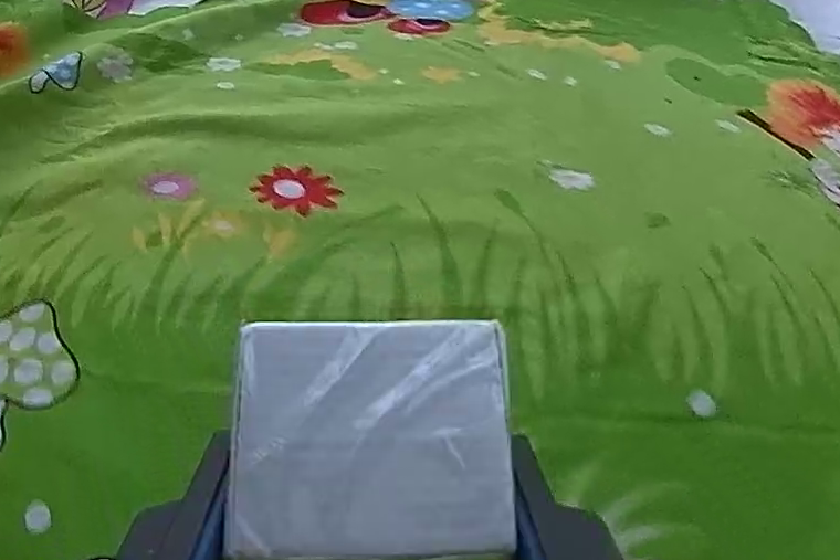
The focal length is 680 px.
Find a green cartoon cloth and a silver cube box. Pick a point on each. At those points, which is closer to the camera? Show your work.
Green cartoon cloth: at (800, 235), depth ~ 28.5 cm
Silver cube box: at (370, 434), depth ~ 9.7 cm
Depths: 9.7 < 28.5
Closer to the camera: silver cube box
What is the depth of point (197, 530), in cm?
8.5
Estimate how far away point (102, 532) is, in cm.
19.1
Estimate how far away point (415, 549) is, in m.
0.088
